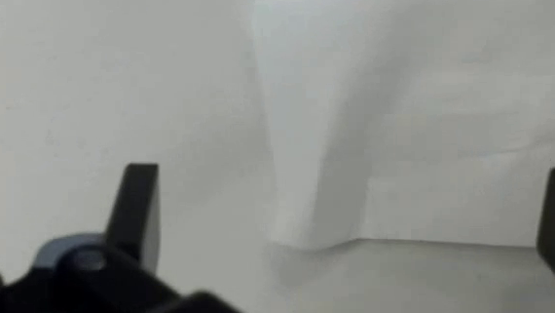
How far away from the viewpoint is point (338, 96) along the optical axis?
0.24 metres

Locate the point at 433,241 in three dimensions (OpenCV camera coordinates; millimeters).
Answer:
(52, 28, 247)

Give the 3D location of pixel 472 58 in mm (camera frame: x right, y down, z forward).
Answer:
(63, -32, 238)

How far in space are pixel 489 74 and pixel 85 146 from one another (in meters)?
0.14

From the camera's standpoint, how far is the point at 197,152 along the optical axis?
0.784ft

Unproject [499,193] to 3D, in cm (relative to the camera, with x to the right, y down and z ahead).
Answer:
(7.3, 1.2, 24.5)

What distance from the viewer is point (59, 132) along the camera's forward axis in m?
0.24

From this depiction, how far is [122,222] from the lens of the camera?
0.423ft

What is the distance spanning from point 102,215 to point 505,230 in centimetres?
13.5

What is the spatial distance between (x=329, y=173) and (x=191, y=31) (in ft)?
0.22

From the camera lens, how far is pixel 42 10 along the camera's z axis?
0.23 metres

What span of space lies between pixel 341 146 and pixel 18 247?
0.12 m

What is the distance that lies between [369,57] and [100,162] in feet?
0.32

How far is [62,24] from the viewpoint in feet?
0.76

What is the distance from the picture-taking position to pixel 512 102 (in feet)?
0.79

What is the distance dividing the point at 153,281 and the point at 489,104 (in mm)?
162

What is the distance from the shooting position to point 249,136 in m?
0.24

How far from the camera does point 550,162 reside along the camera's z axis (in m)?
0.24
